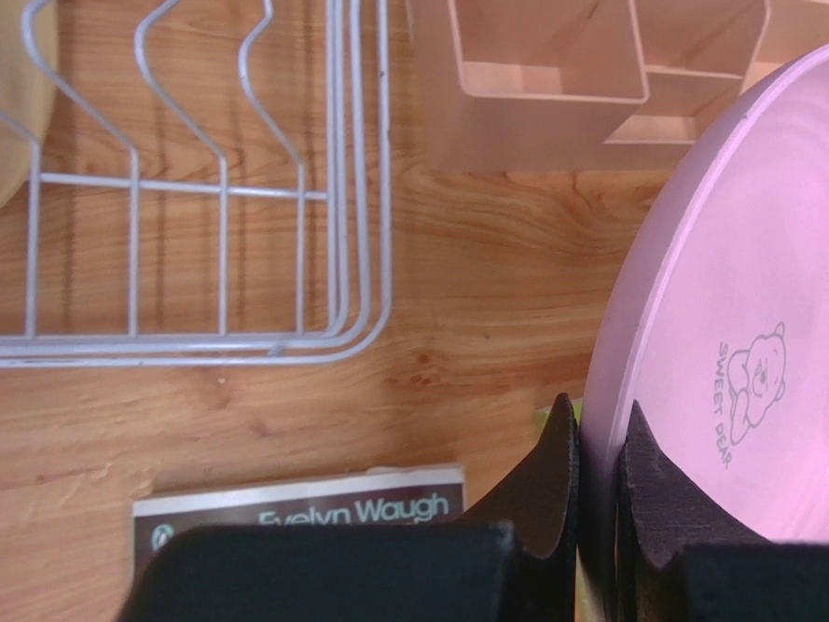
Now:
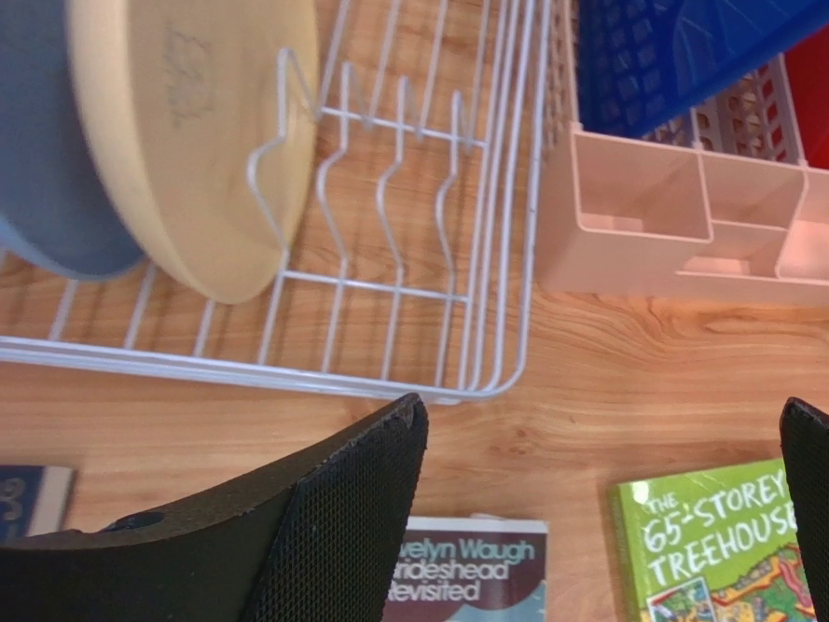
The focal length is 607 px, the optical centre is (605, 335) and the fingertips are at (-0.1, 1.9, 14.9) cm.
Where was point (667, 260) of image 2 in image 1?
[591, 127]
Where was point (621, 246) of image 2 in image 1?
[528, 113]
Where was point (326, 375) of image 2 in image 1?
[134, 334]
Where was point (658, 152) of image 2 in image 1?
out of view
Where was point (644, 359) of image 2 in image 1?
[571, 251]
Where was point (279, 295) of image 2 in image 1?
[37, 209]
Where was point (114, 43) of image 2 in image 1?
out of view
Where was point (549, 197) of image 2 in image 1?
[426, 42]
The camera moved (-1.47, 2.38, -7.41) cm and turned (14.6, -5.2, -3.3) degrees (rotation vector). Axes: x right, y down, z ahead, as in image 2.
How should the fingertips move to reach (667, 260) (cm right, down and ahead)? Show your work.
In image 1: (591, 127)
Lens distortion: small
With the camera's turn undone = (591, 127) rotated by (-14.6, 5.2, 3.3) degrees = (653, 290)
Parallax in y = 290 − 260 = 30 px
Pixels from centre = 290 − 335 = -45 px
Depth = (focal length × move down − pixels from centre × move ahead) / parallax = (607 × 2.38 − (-45) × (-7.41)) / 30 = (1444.66 − 333.45) / 30 = 1111.21 / 30 = 37.0 cm
Right of the camera = (x − centre x) × depth / focal length = (667 − 605) × 37.0 / 607 = 3.8 cm
Down from the camera = (y − centre y) × depth / focal length = (260 − 335) × 37.0 / 607 = -4.6 cm
Offset = (right, down, depth) − fingertips = (3.8, -4.6, 37.0) − (-0.1, 1.9, 14.9) = (3.9, -6.5, 22.1) cm
Between the fingers? no
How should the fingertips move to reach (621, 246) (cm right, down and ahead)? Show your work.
In image 1: (528, 113)
Lens distortion: small
With the camera's turn undone = (528, 113) rotated by (-14.6, 5.2, 3.3) degrees = (594, 275)
Parallax in y = 275 − 246 = 29 px
Pixels from centre = 275 − 335 = -60 px
Depth = (focal length × move down − pixels from centre × move ahead) / parallax = (607 × 2.38 − (-60) × (-7.41)) / 29 = (1444.66 − 444.6) / 29 = 1000.06 / 29 = 34.5 cm
Right of the camera = (x − centre x) × depth / focal length = (621 − 605) × 34.5 / 607 = 0.9 cm
Down from the camera = (y − centre y) × depth / focal length = (246 − 335) × 34.5 / 607 = -5.1 cm
Offset = (right, down, depth) − fingertips = (0.9, -5.1, 34.5) − (-0.1, 1.9, 14.9) = (1.0, -7.0, 19.6) cm
Between the fingers? no
